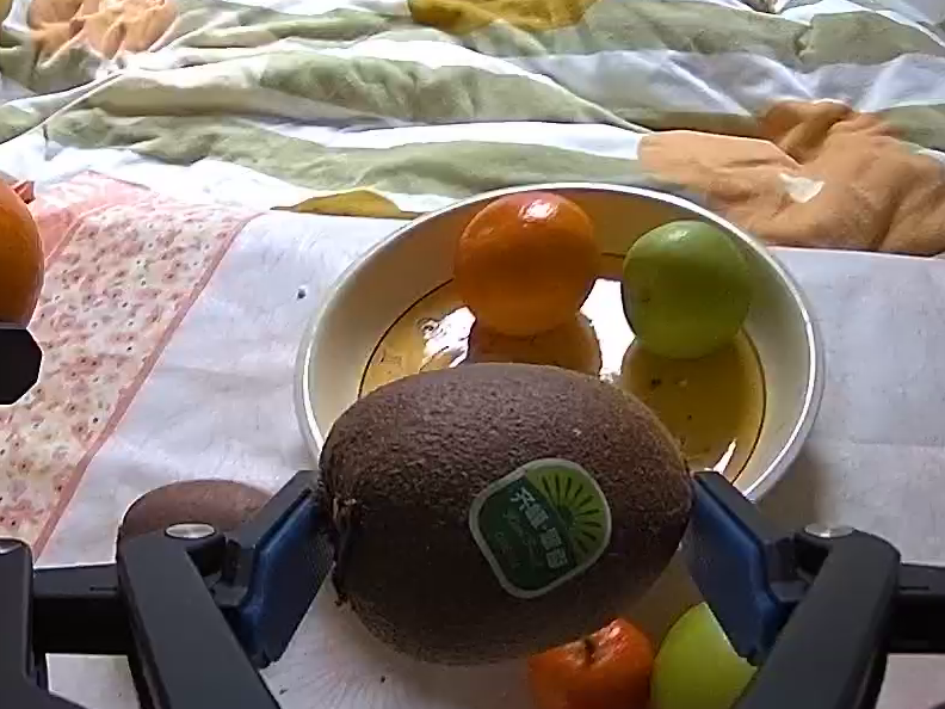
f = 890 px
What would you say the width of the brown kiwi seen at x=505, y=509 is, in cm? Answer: approx. 5.1 cm
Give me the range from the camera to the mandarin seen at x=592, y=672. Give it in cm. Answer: approx. 23.8 cm
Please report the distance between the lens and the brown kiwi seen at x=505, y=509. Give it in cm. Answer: approx. 11.2 cm
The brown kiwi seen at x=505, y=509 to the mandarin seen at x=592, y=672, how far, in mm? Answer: approx. 154 mm
